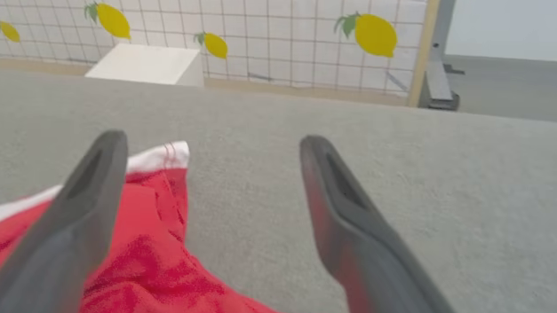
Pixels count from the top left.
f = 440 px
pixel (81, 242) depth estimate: 3.0 in
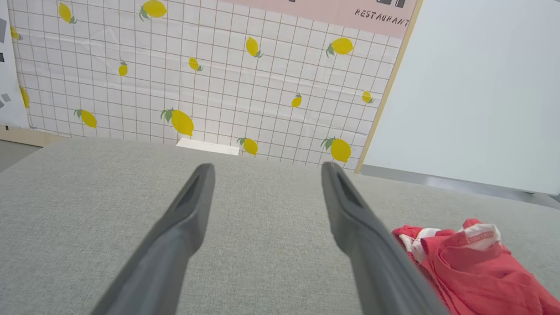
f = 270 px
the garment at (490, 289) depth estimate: 9.4 in
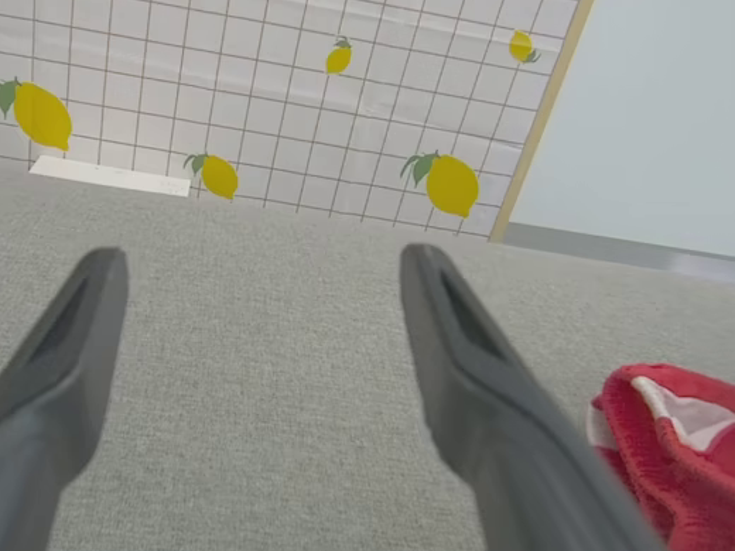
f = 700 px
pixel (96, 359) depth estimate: 3.4 in
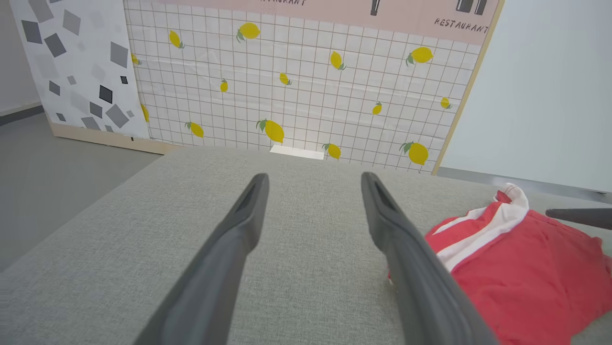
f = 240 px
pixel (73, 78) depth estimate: 37.7 in
